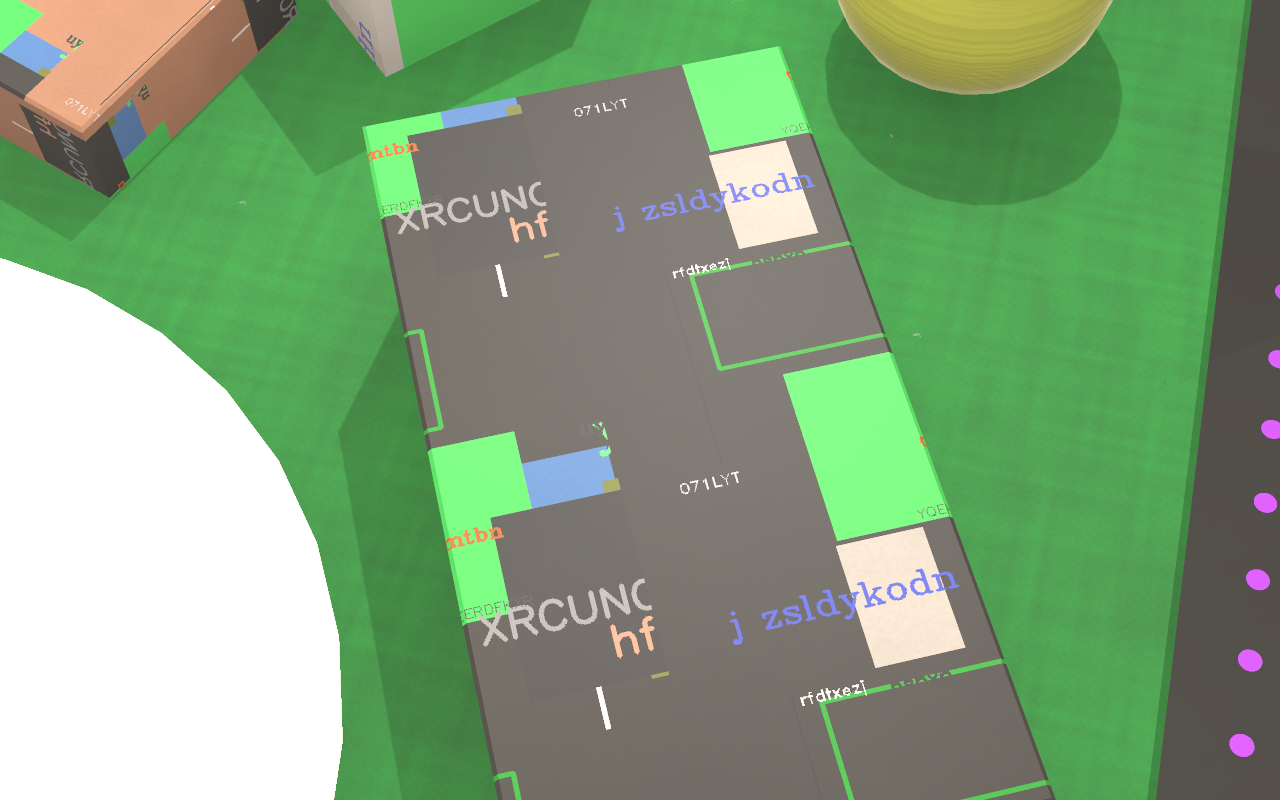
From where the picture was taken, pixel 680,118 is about 38.0 centimetres away.
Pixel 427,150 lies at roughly 37.7 centimetres from the camera.
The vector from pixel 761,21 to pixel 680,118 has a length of 10.8 centimetres.
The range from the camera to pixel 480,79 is 47.0 centimetres.
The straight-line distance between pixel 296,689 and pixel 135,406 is 7.8 centimetres.
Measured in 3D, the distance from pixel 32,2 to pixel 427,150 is 13.5 centimetres.
